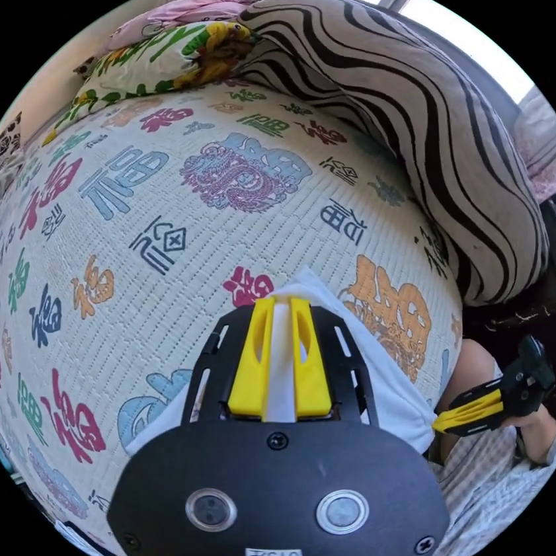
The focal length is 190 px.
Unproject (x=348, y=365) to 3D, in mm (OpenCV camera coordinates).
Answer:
(31, 38, 71)

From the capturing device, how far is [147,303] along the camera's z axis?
163 millimetres

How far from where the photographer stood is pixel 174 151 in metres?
0.24

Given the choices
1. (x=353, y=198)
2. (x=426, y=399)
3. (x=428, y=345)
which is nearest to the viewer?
(x=426, y=399)

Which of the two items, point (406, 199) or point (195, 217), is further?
point (406, 199)

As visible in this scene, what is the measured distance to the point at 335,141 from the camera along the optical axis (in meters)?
0.36

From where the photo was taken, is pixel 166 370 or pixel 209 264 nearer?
pixel 166 370

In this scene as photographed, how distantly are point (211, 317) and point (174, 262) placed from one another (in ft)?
0.24

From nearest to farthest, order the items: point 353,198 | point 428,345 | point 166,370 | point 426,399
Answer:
1. point 166,370
2. point 426,399
3. point 428,345
4. point 353,198

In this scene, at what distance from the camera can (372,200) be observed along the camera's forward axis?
29.5cm

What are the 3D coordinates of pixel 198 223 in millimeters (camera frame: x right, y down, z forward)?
(-93, -65, 204)

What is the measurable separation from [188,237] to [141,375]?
0.15 meters

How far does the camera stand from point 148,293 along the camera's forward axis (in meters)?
0.17

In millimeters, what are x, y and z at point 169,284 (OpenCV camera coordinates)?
(-113, 5, 174)

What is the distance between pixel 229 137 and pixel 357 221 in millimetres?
268

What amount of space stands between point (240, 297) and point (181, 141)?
306 millimetres

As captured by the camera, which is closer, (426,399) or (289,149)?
(426,399)

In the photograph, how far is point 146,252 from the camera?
179 mm

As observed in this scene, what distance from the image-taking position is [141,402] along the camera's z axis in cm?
12.7

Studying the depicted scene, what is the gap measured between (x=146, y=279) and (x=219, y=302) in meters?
0.09

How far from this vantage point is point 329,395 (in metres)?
0.06

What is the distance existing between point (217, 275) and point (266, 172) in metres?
0.18

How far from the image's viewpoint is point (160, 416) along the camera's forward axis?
125mm
